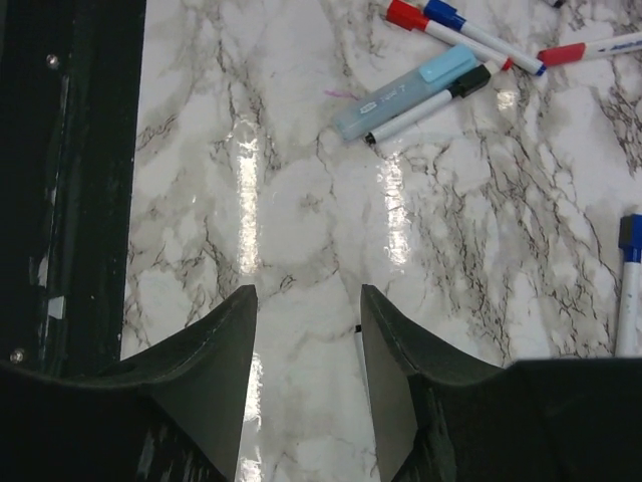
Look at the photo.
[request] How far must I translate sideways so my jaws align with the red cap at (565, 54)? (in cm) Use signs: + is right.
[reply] 19.0
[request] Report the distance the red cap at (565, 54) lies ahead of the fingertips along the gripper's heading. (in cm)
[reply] 21.5
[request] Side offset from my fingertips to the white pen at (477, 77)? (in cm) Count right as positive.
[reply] 12.3
